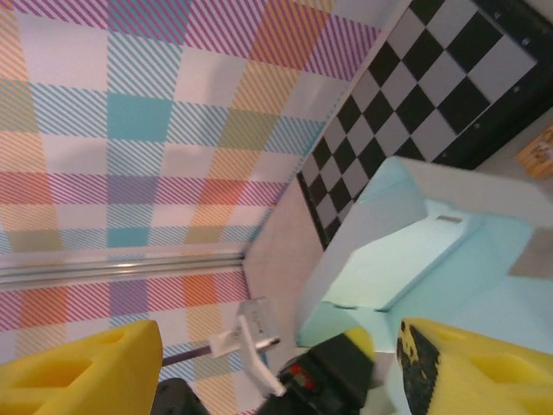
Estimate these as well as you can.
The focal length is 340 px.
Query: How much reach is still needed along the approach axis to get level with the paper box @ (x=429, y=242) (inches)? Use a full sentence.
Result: Counting only the direction the gripper points, the paper box @ (x=429, y=242) is ahead of the jaw tips by 6.0 inches.
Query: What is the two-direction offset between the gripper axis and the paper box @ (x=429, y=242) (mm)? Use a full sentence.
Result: Aligning the claw with the paper box @ (x=429, y=242) in gripper coordinates takes 116 millimeters right and 64 millimeters down.
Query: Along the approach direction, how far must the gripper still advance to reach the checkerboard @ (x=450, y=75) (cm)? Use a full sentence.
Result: Only counting the approach direction, the checkerboard @ (x=450, y=75) is forward of the fingertip plane by 28.5 centimeters.
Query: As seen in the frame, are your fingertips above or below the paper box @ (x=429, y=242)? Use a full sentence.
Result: In the frame, the fingertips are below the paper box @ (x=429, y=242).
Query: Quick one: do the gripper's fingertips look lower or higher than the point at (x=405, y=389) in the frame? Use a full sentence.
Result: In the frame, the gripper's fingertips appear higher than the point at (x=405, y=389).
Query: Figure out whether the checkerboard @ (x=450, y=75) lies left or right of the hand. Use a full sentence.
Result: Relative to the end effector, the checkerboard @ (x=450, y=75) falls on the right.
